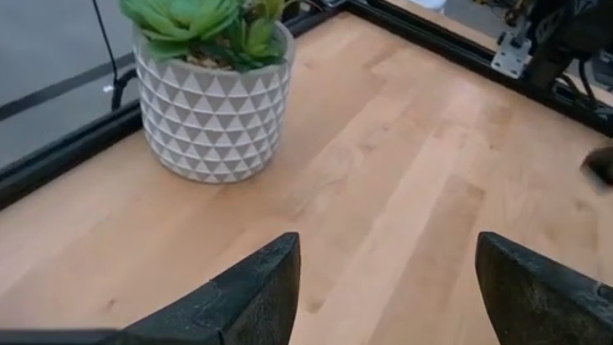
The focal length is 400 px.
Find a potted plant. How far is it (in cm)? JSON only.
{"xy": [214, 43], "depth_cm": 30.3}
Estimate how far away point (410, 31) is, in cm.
70.3
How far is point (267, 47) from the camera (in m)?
0.326
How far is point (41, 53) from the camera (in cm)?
174.1
